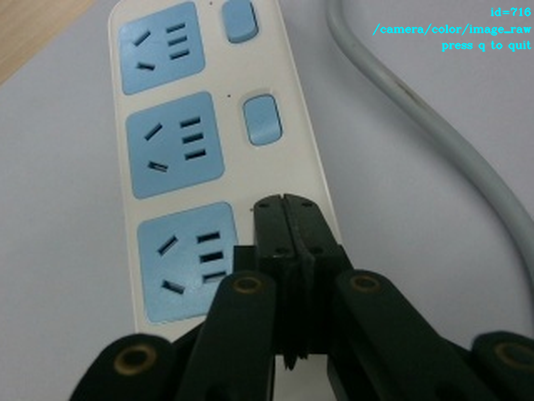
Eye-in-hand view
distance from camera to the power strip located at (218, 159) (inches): 4.8
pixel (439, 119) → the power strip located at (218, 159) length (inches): 3.2
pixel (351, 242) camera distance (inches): 5.4
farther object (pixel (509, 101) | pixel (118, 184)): pixel (118, 184)
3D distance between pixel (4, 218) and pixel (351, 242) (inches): 6.4
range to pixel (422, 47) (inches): 5.9
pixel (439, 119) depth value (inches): 5.2
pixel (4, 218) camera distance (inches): 6.7
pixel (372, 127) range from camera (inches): 5.8
